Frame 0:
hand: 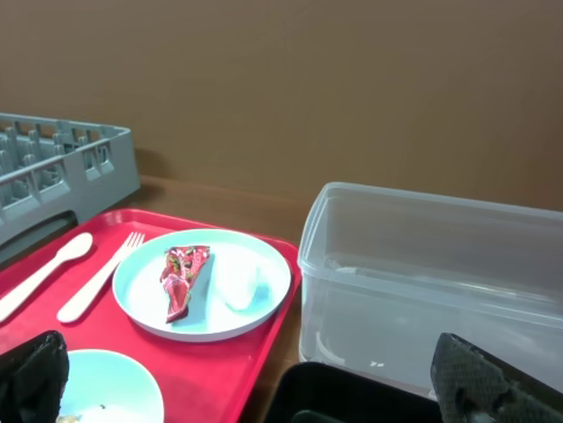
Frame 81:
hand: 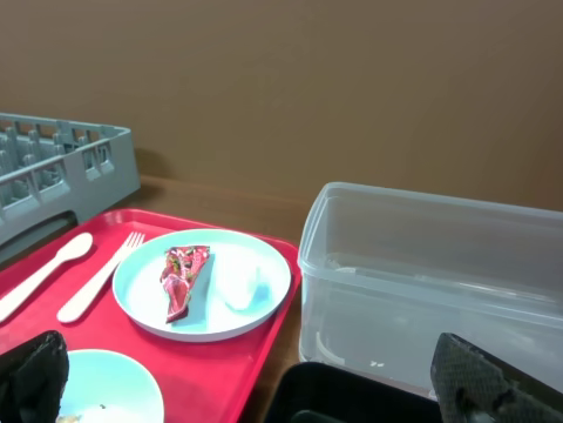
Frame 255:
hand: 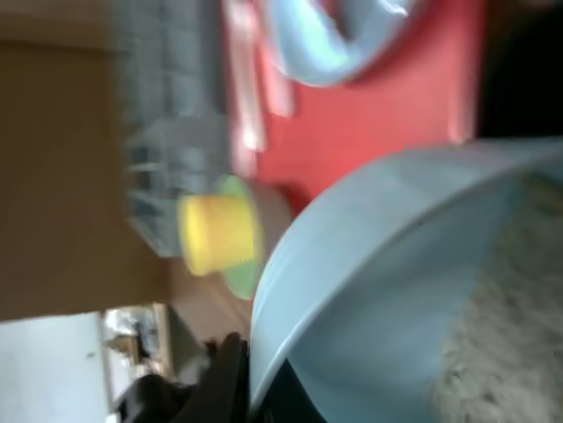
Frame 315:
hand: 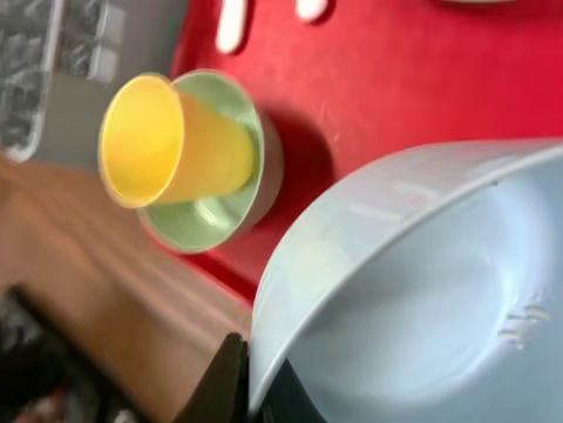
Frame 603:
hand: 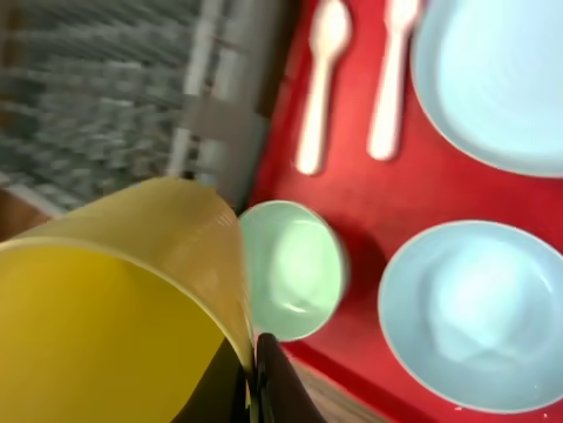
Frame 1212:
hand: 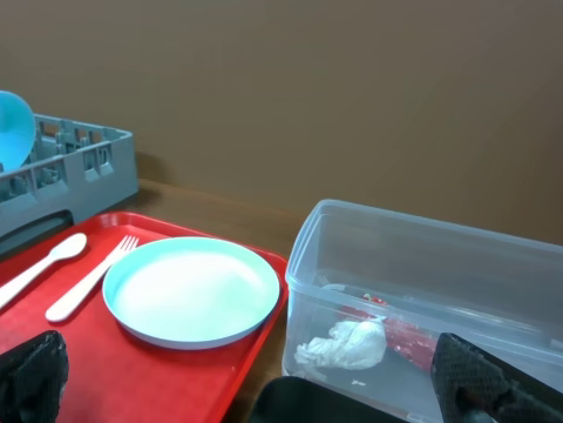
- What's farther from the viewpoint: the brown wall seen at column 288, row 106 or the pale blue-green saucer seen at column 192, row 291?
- The brown wall.
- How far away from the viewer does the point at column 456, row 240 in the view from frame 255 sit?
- About 4.9 in.
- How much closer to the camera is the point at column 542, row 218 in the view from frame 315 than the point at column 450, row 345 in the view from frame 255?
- 1.2 in.
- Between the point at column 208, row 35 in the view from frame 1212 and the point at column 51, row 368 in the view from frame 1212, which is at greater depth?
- The point at column 208, row 35 in the view from frame 1212.
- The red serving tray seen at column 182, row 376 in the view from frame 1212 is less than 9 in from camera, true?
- No.
